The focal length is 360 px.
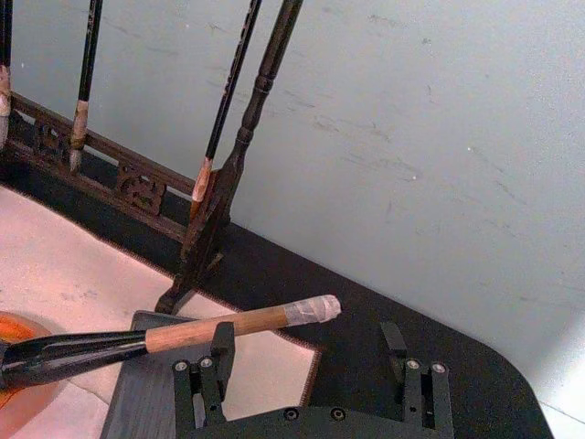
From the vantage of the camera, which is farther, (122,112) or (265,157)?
(122,112)

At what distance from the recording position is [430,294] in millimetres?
455

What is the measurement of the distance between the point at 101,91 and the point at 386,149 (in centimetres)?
38.2

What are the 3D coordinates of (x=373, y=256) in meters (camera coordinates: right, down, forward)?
(0.105, 0.047, 0.457)

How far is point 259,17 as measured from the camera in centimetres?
39.4

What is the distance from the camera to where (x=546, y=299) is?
0.42 metres

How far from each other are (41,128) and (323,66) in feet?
0.94

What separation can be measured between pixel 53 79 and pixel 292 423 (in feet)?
1.89

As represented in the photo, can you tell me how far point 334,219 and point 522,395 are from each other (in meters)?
0.28

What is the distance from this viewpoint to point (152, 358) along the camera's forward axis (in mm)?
215

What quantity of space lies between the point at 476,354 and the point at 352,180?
253 mm

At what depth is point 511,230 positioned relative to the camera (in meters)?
0.40

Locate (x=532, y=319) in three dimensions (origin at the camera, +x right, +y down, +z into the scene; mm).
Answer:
(292, 121, 431)

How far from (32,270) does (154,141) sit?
24.2 cm

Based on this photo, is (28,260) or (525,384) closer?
(28,260)

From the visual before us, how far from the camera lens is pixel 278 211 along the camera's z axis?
47.1 centimetres

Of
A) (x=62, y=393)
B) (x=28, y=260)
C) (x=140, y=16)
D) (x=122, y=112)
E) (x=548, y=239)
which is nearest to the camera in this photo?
(x=62, y=393)

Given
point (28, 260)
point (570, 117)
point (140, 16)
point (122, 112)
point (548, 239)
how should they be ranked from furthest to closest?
point (122, 112) → point (140, 16) → point (548, 239) → point (570, 117) → point (28, 260)

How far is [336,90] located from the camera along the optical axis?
399 mm

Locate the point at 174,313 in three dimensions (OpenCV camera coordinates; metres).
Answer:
(-0.098, 0.078, 0.302)

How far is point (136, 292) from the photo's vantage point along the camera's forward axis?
318 millimetres

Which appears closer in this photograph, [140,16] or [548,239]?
[548,239]

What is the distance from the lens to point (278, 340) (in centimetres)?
32.7
